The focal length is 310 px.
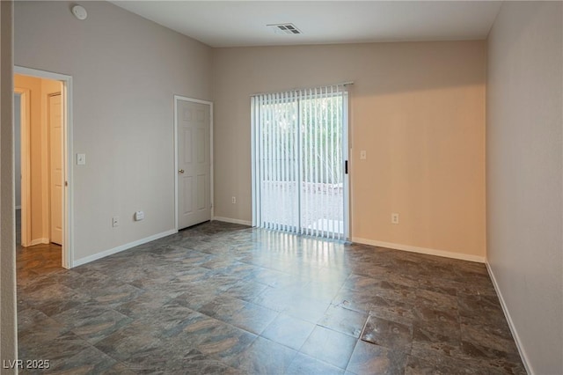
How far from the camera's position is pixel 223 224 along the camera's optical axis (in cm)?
529

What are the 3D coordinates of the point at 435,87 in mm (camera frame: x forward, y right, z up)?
(3668, 1816, 1174)

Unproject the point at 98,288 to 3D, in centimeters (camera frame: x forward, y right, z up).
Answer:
(288, -170, -93)

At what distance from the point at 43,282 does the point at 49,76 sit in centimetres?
204

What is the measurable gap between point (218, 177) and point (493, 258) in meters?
4.12

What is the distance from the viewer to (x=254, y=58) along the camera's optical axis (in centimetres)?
497

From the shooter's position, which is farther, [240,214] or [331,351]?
[240,214]

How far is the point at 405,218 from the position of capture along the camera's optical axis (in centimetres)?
396

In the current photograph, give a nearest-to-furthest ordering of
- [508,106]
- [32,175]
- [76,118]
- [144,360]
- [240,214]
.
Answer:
[144,360], [508,106], [76,118], [32,175], [240,214]

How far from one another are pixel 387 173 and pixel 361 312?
208 centimetres

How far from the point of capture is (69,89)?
10.8ft

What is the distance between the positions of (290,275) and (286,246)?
960mm

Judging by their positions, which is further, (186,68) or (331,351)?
(186,68)

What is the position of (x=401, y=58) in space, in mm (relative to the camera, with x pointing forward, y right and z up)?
(3842, 1479, 1588)

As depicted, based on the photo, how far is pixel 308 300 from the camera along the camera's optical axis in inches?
104

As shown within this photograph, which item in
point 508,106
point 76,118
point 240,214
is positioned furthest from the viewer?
point 240,214

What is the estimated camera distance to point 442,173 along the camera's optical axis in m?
3.70

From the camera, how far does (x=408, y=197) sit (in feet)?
12.9

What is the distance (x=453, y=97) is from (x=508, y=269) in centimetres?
209

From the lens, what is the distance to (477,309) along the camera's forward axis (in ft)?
8.11

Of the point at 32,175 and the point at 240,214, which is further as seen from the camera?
the point at 240,214

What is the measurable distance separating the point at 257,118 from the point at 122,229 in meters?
2.54

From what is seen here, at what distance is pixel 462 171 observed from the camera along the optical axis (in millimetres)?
3594
